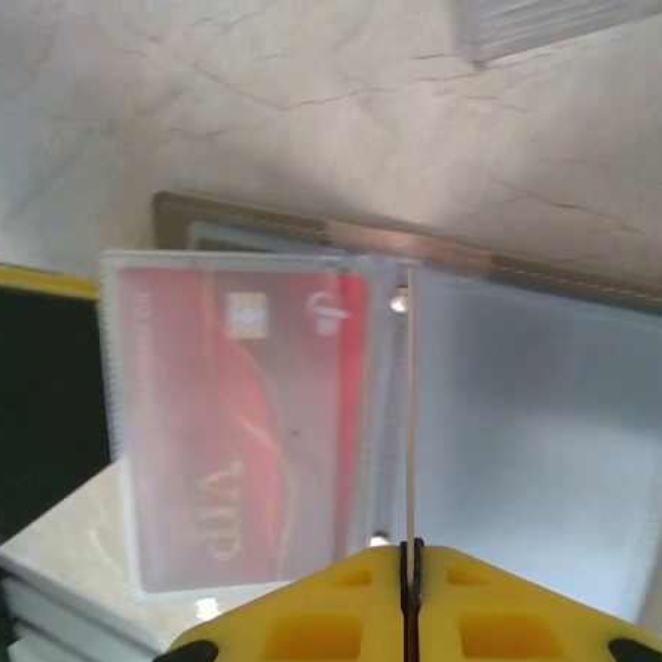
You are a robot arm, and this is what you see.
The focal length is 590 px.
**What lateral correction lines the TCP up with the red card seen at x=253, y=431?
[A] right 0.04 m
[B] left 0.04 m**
B

